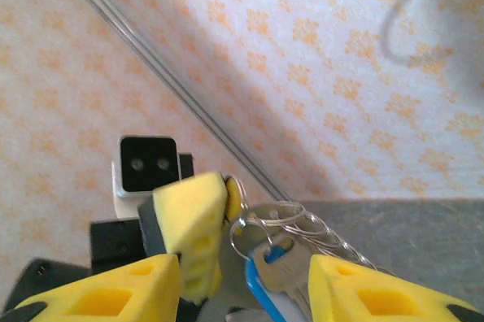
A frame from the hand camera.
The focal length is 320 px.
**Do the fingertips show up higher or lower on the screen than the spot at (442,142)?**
lower

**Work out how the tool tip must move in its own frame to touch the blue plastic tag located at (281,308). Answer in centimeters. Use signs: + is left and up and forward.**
(-1.5, -4.5, 2.1)

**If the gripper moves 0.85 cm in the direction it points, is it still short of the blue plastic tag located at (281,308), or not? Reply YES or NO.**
YES

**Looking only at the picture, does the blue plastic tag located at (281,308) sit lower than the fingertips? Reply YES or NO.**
YES

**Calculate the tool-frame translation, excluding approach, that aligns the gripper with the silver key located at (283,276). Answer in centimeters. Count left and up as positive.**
(-1.7, -3.6)

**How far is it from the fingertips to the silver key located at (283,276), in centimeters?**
5.0

